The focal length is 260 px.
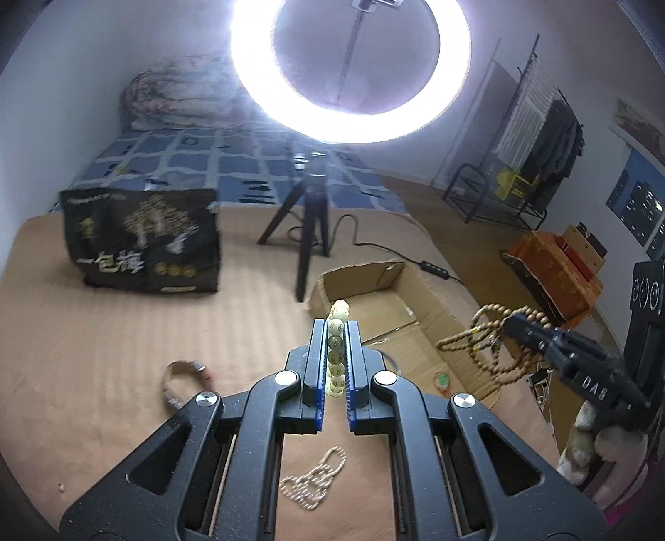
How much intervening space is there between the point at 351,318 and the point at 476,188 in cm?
179.7

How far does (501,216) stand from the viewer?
7.459 ft

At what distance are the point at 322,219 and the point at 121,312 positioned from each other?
1.072ft

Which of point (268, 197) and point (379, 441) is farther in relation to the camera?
point (268, 197)

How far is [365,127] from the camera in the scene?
10.32 inches

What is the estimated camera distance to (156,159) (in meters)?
0.566

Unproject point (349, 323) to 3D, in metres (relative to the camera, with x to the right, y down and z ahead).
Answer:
(0.007, 0.028, 0.118)

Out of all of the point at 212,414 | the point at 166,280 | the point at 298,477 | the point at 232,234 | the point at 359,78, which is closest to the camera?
the point at 212,414

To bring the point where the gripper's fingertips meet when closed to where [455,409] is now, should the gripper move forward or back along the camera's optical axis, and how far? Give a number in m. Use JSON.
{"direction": "back", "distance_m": 0.069}

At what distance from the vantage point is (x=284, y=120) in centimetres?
24.1

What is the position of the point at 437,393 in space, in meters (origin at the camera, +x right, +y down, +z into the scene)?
(0.144, 0.179, 0.300)

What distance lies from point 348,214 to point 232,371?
0.430 meters

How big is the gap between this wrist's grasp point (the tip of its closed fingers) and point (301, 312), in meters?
0.230

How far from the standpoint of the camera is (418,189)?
191.0 cm

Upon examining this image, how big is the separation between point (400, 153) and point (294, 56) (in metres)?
1.789

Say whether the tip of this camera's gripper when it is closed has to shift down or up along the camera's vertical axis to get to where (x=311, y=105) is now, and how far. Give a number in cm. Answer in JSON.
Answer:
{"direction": "up", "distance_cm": 20.4}

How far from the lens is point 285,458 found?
20.3 cm

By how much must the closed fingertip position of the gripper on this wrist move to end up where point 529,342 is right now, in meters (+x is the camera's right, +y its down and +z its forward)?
(0.144, 0.023, 0.010)

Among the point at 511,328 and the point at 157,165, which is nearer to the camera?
the point at 511,328

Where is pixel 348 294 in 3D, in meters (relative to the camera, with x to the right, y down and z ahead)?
(0.024, 0.048, 0.387)

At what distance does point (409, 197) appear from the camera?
172.7 cm

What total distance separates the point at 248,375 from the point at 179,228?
0.613 feet

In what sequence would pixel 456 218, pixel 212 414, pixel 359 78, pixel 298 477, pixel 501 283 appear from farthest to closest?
pixel 456 218 > pixel 501 283 > pixel 359 78 > pixel 298 477 > pixel 212 414

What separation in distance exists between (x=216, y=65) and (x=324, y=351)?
40.07 inches

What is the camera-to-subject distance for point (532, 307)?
1.198 meters

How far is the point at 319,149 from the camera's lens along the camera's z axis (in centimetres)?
29.2

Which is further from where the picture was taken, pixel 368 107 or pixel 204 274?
pixel 204 274
